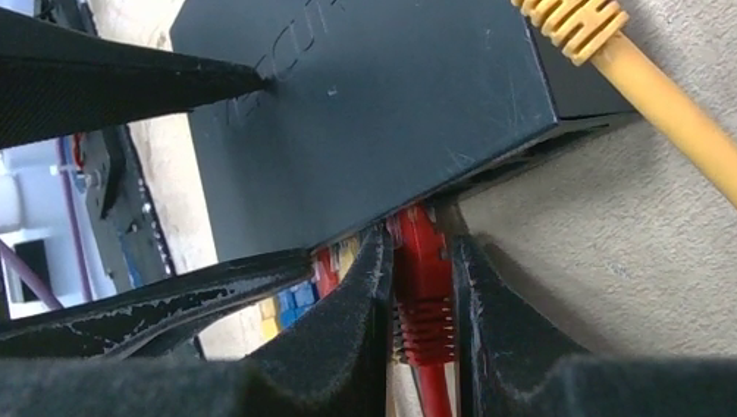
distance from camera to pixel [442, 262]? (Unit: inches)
5.5 in

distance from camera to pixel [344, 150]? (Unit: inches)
5.7 in

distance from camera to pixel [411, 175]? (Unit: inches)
4.9 in

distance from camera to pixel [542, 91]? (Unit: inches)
3.7 in

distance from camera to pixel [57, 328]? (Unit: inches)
5.0 in

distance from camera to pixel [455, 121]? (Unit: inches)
4.4 in

